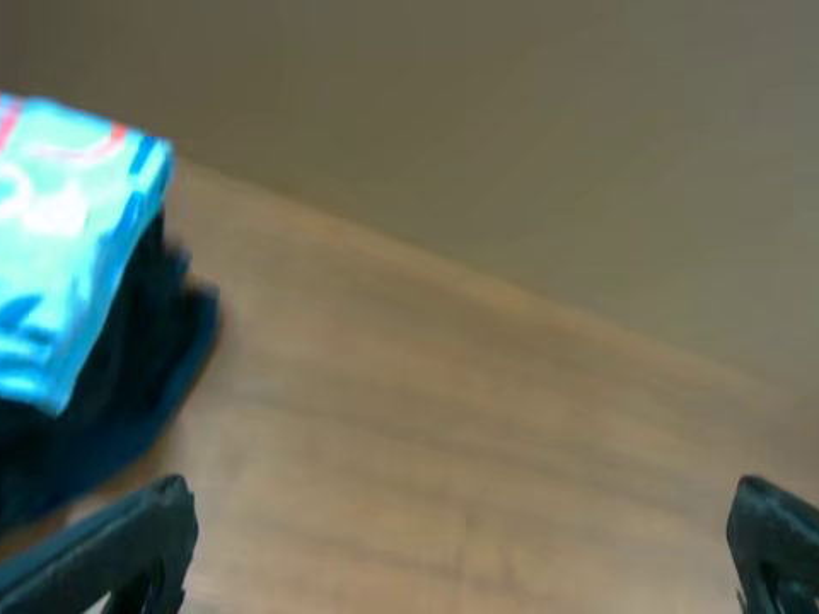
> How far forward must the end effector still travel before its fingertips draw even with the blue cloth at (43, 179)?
23.9 cm
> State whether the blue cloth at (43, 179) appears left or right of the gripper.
left
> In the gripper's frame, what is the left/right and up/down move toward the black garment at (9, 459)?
left 23.2 cm / down 11.9 cm
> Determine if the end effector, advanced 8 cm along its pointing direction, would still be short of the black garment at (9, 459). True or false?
true
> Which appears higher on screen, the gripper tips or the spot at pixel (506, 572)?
the gripper tips
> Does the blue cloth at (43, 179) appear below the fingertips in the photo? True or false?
false
